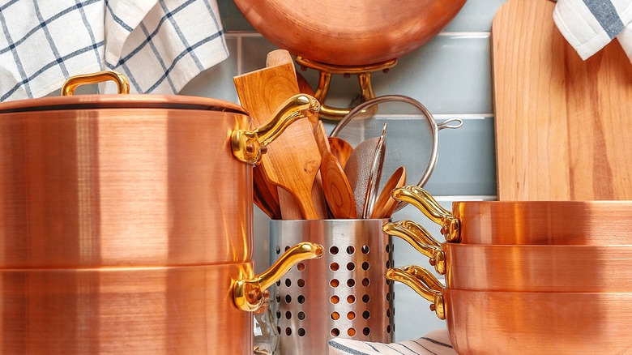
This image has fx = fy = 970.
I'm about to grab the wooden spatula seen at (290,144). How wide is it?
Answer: About 5.4 centimetres
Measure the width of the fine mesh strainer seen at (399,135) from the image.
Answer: About 10.5 centimetres
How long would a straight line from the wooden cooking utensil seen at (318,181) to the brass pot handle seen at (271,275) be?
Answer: About 23.1 centimetres
